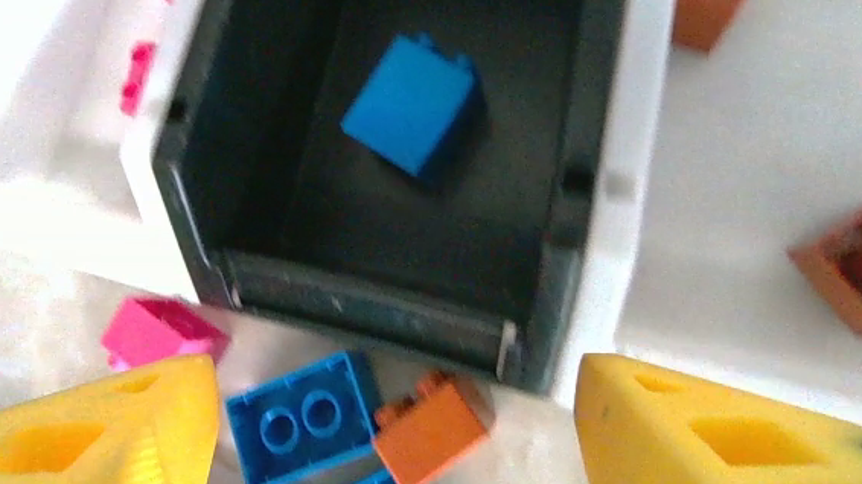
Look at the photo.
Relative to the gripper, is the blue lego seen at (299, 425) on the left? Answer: yes
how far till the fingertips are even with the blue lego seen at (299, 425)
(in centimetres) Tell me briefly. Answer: Around 7.3 cm forward.
